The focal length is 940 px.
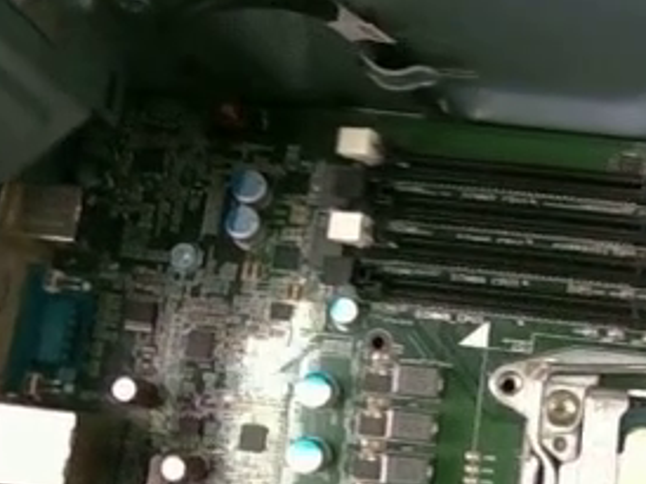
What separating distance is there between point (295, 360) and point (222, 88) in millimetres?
67

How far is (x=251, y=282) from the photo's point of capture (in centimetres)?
23.3

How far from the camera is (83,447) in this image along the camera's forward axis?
0.21 m

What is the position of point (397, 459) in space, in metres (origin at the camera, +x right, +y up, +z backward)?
(0.017, -0.049, -0.210)

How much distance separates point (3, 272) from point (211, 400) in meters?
0.05

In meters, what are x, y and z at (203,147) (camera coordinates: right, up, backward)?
(-0.029, 0.023, -0.243)

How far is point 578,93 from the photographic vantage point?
217 mm

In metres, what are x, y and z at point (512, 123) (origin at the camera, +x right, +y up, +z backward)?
(0.048, 0.030, -0.233)

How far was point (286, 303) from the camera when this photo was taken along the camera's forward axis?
0.753ft

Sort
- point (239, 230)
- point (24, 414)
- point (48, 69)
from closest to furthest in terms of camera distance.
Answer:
point (48, 69) → point (24, 414) → point (239, 230)

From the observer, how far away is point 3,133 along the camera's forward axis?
0.590 ft

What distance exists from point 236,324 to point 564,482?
8.7 cm

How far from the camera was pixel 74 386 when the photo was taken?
0.23 m

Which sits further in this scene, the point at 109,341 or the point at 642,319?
the point at 109,341

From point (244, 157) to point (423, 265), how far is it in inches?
2.10

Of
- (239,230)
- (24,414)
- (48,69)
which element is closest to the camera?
(48,69)

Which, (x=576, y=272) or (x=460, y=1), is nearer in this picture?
(x=460, y=1)

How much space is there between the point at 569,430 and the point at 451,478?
0.097ft

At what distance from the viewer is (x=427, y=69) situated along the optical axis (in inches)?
8.37

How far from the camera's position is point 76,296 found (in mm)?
237

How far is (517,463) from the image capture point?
211 mm

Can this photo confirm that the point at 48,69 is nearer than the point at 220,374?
Yes

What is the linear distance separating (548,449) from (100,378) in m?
0.11
